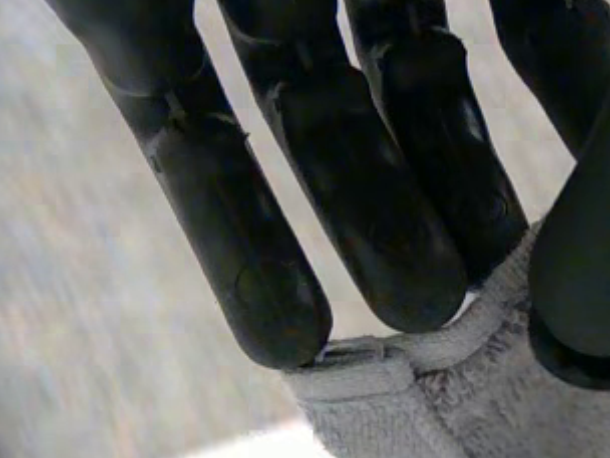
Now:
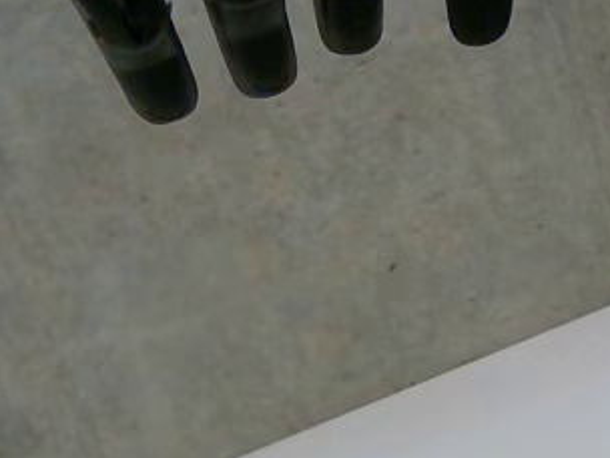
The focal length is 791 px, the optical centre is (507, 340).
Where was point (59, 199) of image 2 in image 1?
[91, 158]
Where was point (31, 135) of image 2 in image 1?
[68, 90]
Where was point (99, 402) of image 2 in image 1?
[114, 369]
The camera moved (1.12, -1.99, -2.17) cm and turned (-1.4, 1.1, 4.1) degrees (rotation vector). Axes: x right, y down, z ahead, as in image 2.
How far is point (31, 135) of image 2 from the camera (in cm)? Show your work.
Match in image 1: (68, 90)
Lens distortion: small
Without the rotation = (68, 90) rotated by (1.4, -1.1, -4.1) degrees = (27, 99)
Shift in y = 99 - 135 = -36 px
Pixels from centre = 99 - 340 = -241 px
Depth = (focal length × move down - pixels from centre × move ahead) / shift = (791 × (-1.99) - (-241) × (-2.17)) / (-36) = (-1574.09 - 522.97) / (-36) = -2097.06 / (-36) = 58.3 cm
